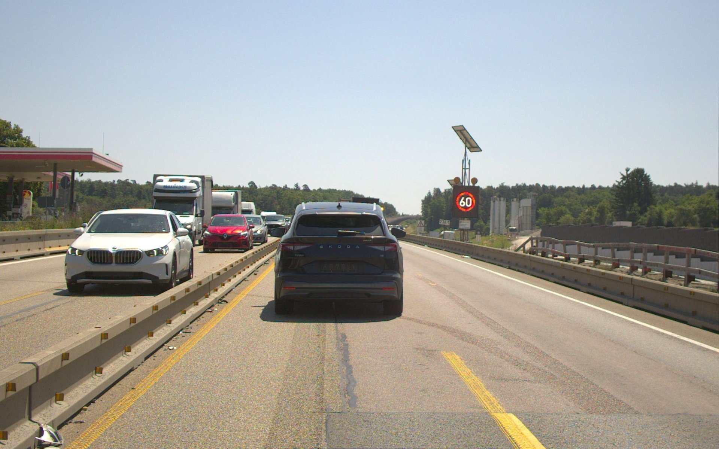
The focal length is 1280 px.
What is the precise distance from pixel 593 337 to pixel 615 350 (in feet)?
4.97

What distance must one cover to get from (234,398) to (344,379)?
1.49m

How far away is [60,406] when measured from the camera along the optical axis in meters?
8.78

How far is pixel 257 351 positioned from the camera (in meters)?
13.8

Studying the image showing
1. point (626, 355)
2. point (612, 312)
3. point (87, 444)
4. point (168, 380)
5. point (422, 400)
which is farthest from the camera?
point (612, 312)

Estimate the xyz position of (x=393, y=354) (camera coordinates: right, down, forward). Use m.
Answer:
(0.39, 1.41, 13.60)

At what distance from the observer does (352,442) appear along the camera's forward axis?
27.2 ft

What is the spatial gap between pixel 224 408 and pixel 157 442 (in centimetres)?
150

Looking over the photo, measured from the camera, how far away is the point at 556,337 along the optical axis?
1582 centimetres

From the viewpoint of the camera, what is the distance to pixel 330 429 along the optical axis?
349 inches

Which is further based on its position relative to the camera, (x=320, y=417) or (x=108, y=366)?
(x=108, y=366)

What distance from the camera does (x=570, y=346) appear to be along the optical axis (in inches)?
572

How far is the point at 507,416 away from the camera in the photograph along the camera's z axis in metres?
9.51

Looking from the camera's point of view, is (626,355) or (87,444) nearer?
(87,444)

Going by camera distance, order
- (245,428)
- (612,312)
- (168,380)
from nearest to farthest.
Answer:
(245,428)
(168,380)
(612,312)

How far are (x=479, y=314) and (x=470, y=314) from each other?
213mm

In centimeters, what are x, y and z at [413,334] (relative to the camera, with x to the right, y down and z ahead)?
(70, 140, 1570)

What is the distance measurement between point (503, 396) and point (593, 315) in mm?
9208

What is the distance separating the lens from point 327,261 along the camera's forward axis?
16631 mm

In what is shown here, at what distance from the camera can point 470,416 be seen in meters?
9.48

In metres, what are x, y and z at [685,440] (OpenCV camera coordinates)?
(2.22, 1.48, 8.66)

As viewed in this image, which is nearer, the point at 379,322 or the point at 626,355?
the point at 626,355

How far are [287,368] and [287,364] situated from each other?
355 mm
